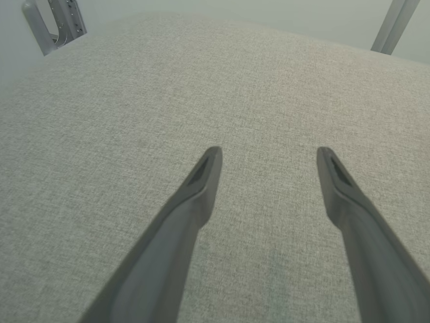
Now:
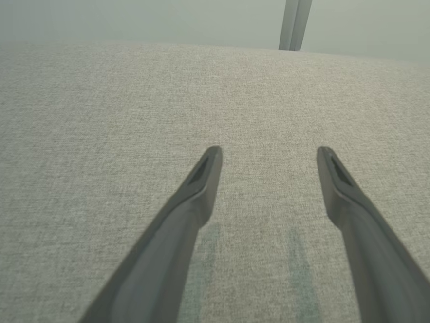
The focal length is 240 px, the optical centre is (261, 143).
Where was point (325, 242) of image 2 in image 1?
[411, 174]
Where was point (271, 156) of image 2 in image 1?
[377, 119]
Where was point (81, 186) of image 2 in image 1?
[260, 104]
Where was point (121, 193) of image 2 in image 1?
[283, 114]
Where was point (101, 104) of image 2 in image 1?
[261, 63]
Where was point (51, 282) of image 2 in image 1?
[251, 145]
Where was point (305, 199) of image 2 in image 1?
[399, 148]
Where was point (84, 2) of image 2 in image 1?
out of view
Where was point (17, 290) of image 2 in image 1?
[234, 143]
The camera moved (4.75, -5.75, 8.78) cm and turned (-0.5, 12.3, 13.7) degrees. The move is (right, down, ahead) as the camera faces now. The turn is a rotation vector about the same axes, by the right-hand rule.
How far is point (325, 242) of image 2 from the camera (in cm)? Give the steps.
Match in image 1: (411, 174)
Lens distortion: small
Corrected for the turn = (411, 174) rotated by (0.5, -12.3, -13.7) degrees = (350, 142)
Disparity in y = 142 - 242 = -100 px
Pixels from centre = 142 - 143 = -1 px
Depth = (focal length * move down - pixels from centre * move ahead) / disparity = (240 * (-5.75) - (-1) * 8.78) / (-100) = (-1380 - (-8.78)) / (-100) = -1371.22 / (-100) = 13.7 cm
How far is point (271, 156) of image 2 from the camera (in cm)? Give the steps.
Match in image 1: (377, 119)
Lens distortion: small
Corrected for the turn = (377, 119) rotated by (0.5, -12.3, -13.7) degrees = (311, 100)
Disparity in y = 100 - 156 = -56 px
Pixels from centre = 100 - 143 = -43 px
Depth = (focal length * move down - pixels from centre * move ahead) / disparity = (240 * (-5.75) - (-43) * 8.78) / (-56) = (-1380 - (-377.54)) / (-56) = -1002.46 / (-56) = 17.9 cm
